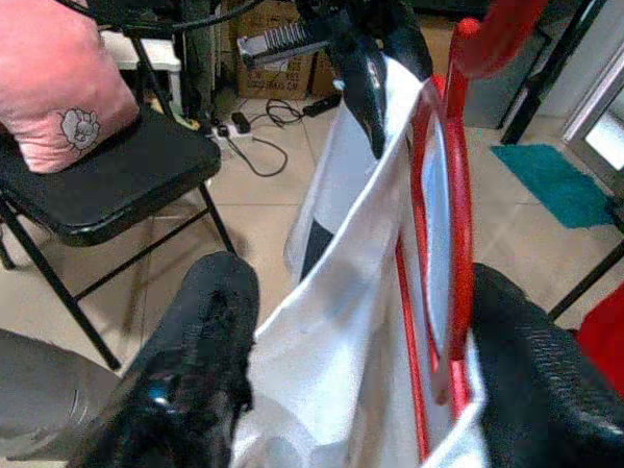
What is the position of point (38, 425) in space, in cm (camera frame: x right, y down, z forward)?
(-21.5, 15.1, 33.1)

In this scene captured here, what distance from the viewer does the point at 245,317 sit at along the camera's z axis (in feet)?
0.248

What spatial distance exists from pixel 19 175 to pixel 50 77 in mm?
209

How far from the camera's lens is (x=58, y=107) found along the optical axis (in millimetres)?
805

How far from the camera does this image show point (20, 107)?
76.6 cm

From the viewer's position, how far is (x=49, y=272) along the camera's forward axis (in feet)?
2.838

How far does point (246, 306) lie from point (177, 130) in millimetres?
1001

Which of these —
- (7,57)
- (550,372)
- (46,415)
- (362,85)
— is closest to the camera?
(550,372)

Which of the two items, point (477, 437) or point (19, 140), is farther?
point (19, 140)

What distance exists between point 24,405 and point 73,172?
2.149 ft

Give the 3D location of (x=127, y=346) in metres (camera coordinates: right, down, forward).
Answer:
(-0.462, 0.282, 1.053)

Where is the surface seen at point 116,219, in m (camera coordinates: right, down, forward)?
(-0.371, -0.028, 0.798)

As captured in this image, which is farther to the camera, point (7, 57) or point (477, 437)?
point (7, 57)

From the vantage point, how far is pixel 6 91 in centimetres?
74.2

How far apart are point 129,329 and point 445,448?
3.790 feet

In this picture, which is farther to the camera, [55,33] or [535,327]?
[55,33]

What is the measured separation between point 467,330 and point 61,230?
2.768ft

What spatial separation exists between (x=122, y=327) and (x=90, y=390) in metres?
0.775

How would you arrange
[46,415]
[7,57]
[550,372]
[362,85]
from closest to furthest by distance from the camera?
[550,372]
[362,85]
[46,415]
[7,57]

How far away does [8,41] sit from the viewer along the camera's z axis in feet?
2.362

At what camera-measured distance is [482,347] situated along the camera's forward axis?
68 millimetres

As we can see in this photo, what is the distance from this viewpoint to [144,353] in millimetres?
62

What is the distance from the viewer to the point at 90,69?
83.1 cm
